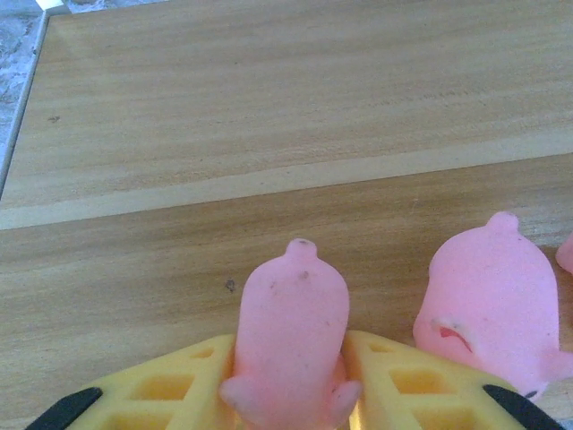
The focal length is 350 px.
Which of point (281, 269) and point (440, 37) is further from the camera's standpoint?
point (440, 37)

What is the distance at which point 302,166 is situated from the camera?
0.128 meters

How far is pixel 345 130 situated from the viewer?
0.440ft

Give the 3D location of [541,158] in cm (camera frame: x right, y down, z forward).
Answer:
(9.1, -2.0, 12.4)

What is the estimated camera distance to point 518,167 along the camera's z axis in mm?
123

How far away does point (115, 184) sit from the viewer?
12.9 centimetres

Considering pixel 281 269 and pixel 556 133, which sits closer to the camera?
pixel 281 269

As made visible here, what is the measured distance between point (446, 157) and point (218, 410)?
4.31 inches

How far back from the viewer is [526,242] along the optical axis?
8.8cm

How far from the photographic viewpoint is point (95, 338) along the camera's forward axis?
10.6 cm

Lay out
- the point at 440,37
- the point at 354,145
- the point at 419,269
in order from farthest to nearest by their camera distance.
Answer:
the point at 440,37, the point at 354,145, the point at 419,269

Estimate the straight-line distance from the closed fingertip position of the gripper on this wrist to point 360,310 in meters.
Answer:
0.025

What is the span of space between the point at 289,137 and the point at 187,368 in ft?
0.296

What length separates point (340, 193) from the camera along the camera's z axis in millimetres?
123

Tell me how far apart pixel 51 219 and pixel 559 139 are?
7.34 inches

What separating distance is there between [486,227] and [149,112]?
0.130m

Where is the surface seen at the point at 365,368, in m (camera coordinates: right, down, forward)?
(0.016, 0.031, 0.070)

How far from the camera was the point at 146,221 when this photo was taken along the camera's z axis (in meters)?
0.122

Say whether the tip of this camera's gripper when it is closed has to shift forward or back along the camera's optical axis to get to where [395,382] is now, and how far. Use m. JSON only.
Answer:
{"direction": "back", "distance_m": 0.023}

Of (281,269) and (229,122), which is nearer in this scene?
(281,269)

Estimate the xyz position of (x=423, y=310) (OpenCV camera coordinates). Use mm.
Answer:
(34, 24, 88)

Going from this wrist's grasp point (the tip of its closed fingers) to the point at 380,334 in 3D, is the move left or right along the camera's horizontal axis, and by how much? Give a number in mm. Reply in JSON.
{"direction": "right", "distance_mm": 26}

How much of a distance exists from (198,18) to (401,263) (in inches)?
5.81

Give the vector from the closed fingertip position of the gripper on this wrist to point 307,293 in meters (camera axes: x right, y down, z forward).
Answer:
(0.003, -0.018, -0.016)

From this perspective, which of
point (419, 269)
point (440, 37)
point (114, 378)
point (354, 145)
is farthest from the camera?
point (440, 37)

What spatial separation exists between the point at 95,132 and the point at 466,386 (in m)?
0.150

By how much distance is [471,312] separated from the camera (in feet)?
0.253
